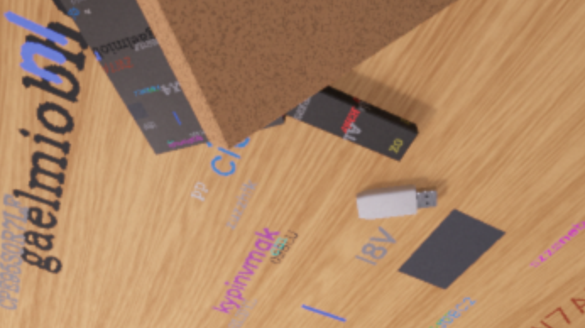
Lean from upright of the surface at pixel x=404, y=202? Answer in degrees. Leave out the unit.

89

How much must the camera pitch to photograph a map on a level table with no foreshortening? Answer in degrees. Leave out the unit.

34

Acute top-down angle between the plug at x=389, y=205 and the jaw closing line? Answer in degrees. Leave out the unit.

9

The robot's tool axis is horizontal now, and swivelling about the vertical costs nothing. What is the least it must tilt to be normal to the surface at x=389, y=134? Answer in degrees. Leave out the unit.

89

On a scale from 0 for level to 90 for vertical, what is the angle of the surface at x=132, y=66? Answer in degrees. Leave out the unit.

0

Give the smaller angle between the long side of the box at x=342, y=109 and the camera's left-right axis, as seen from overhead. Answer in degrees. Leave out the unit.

22

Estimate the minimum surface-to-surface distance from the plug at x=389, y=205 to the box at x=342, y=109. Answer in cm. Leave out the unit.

2.2

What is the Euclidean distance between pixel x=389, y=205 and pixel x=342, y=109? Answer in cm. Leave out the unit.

6.9

